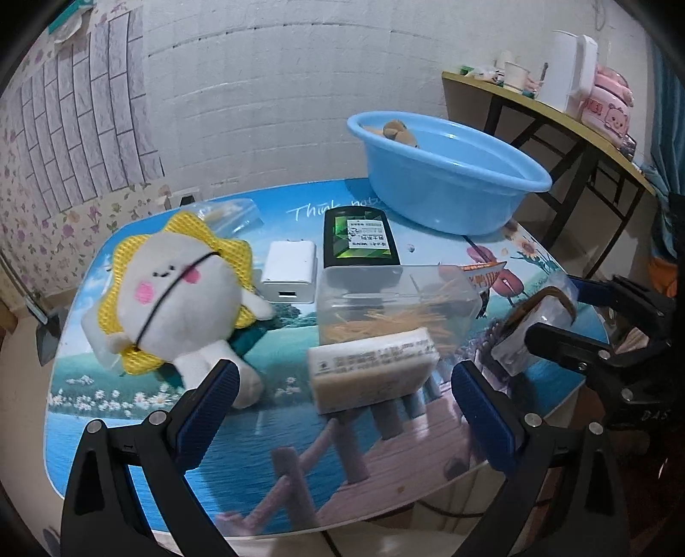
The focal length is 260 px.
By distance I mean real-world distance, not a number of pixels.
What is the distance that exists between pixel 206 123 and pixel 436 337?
0.76m

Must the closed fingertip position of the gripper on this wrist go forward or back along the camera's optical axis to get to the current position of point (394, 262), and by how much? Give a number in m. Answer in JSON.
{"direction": "forward", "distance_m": 0.064}

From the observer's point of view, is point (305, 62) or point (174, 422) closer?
point (174, 422)

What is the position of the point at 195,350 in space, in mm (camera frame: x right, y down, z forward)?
(-82, 36, 126)

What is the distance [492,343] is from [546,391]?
62mm

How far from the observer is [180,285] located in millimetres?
117

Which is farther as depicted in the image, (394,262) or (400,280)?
(394,262)

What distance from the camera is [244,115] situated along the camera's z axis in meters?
0.57

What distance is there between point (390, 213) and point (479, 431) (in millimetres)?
252

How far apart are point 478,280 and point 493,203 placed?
0.10 metres

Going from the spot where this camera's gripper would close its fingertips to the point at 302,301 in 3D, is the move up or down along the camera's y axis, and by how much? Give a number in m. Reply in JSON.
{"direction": "up", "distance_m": 0.024}

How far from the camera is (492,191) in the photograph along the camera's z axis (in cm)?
19.1

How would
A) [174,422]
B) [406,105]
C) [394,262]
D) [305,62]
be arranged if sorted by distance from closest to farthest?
[174,422] < [394,262] < [305,62] < [406,105]

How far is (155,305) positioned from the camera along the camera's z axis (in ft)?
0.35

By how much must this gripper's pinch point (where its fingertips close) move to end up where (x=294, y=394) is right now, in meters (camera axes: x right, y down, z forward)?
(-0.029, 0.030, 0.015)

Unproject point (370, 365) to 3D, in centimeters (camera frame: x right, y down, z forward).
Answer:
(1.2, 3.5, 11.2)

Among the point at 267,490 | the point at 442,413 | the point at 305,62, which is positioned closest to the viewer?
the point at 267,490

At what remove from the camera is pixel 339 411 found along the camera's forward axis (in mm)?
140

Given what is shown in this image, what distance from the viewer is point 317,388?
0.353 feet

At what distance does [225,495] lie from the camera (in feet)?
0.32

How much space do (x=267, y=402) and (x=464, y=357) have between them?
134 mm

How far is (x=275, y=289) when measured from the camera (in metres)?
0.18

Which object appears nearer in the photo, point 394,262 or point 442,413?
point 442,413

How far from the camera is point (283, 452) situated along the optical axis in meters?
0.12

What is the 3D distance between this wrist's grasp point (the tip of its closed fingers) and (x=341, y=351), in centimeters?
1.6

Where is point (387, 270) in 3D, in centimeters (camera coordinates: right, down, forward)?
(2.3, -0.8, 14.0)

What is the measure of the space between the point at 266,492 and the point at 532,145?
3.698ft
